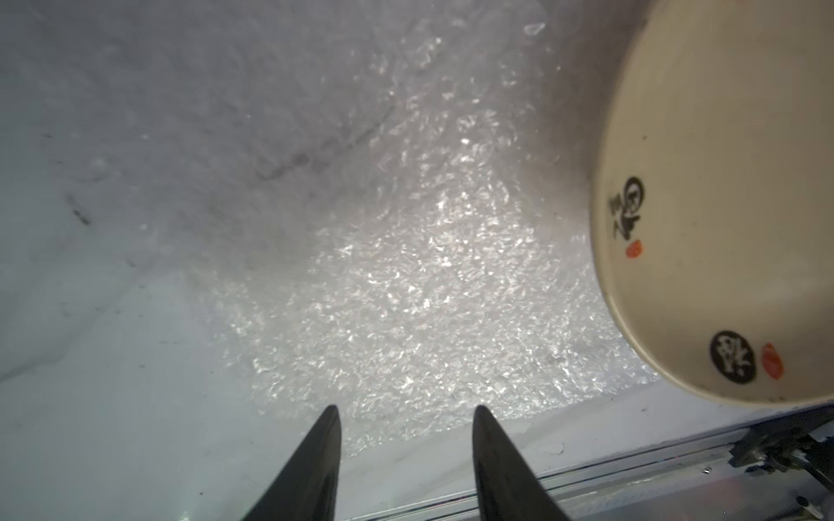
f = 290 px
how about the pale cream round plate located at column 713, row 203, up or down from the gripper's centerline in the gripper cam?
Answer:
up
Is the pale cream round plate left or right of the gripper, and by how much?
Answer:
right 108 mm
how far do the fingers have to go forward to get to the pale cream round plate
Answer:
39 mm
